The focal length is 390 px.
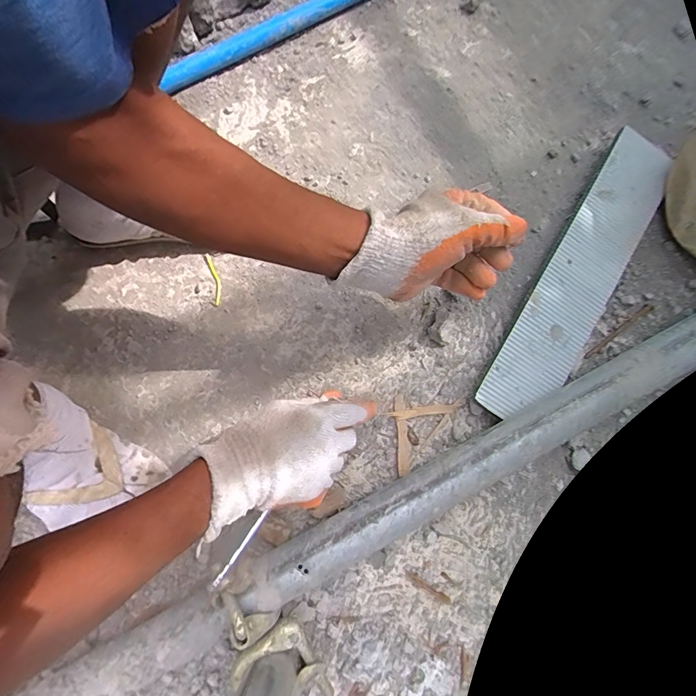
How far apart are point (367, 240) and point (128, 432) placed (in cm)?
35.8

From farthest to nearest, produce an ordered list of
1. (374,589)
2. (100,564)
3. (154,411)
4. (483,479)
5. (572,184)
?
(572,184) → (154,411) → (374,589) → (483,479) → (100,564)

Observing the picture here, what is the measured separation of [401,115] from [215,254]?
312mm

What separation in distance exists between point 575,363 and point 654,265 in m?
0.172

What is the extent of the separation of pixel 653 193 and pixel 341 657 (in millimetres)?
662

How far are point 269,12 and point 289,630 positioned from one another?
0.777 m

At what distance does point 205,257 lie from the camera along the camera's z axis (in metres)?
0.491

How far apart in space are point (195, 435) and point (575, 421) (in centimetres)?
40.9

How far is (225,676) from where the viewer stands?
15.74 inches

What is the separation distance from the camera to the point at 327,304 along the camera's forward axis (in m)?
0.479

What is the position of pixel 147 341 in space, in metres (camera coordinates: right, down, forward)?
(-0.244, -0.008, 0.472)

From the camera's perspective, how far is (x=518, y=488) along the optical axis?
43.3 cm

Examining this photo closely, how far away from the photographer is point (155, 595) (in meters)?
0.415

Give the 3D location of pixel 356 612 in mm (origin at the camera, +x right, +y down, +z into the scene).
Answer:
(9, 279, 409)

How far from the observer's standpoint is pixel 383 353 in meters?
0.466

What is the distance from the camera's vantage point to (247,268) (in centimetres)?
48.8

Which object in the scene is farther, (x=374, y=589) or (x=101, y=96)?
(x=374, y=589)

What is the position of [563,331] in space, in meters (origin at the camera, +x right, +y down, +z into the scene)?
(0.253, -0.019, 0.456)

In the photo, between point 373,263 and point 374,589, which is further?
point 374,589

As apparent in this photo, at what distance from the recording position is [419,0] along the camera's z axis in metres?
0.554

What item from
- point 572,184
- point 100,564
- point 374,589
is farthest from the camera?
point 572,184

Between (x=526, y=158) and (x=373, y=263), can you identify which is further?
(x=526, y=158)

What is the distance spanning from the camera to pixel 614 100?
0.555 meters
